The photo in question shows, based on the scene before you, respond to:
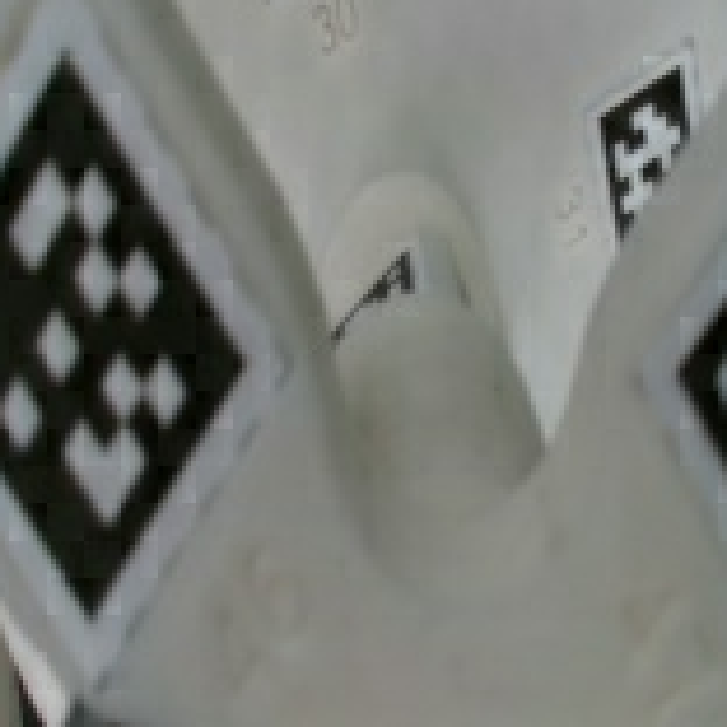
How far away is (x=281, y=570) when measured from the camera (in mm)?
66

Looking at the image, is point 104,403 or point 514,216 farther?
point 514,216

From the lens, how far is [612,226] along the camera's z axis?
0.566 feet

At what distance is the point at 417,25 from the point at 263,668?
0.114m

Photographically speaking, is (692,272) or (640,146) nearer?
(692,272)

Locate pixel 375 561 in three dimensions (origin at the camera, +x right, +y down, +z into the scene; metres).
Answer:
(0.001, 0.010, 0.065)

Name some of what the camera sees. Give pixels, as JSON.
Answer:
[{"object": "leg", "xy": [412, 440]}]

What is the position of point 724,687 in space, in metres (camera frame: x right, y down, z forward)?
(0.032, 0.016, 0.064)

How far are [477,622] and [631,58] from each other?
124mm

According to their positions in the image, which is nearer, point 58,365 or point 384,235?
point 58,365

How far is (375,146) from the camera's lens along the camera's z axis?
169mm

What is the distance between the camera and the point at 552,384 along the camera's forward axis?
0.180 meters

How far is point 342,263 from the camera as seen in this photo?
6.53 inches

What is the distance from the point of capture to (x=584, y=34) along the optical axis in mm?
164

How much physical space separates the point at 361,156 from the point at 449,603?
4.37 inches

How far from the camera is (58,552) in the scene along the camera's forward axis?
66 mm

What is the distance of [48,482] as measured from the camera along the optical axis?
6.5 cm

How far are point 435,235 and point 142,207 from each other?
9.8 cm
